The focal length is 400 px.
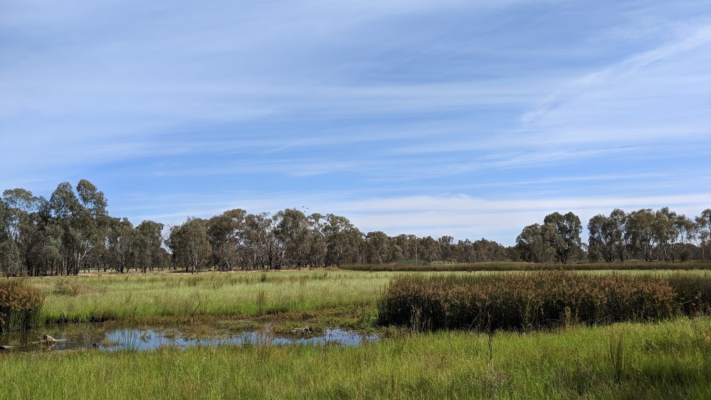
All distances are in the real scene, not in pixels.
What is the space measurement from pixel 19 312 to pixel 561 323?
21.2 meters

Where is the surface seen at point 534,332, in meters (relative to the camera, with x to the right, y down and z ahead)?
(5.14, 3.81, 11.59)

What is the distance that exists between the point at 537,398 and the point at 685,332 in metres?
5.83

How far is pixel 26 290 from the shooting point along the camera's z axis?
1755 centimetres

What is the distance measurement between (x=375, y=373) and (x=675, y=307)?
14.4m

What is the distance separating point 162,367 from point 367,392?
499 centimetres

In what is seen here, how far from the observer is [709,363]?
6.00 meters

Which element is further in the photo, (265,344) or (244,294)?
(244,294)

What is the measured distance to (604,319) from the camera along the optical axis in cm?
1433

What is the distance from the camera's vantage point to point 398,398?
5.49 m

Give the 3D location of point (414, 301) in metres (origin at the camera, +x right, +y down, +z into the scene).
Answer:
(2.42, 4.16, 16.66)

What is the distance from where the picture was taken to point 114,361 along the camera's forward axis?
9.23m

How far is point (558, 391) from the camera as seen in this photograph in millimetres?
5531

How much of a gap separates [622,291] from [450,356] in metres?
10.4

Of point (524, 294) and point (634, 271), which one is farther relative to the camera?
point (634, 271)

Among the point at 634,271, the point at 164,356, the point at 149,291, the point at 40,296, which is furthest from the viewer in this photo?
the point at 634,271

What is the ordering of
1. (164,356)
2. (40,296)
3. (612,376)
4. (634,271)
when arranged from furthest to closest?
(634,271), (40,296), (164,356), (612,376)

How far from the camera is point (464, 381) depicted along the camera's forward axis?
6176mm

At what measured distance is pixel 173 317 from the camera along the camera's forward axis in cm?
1888

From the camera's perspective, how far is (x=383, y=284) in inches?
1144

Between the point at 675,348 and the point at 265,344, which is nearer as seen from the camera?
the point at 675,348

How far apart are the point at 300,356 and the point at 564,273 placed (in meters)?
15.3

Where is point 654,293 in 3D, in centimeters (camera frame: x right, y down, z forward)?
(1128, 352, 1526)
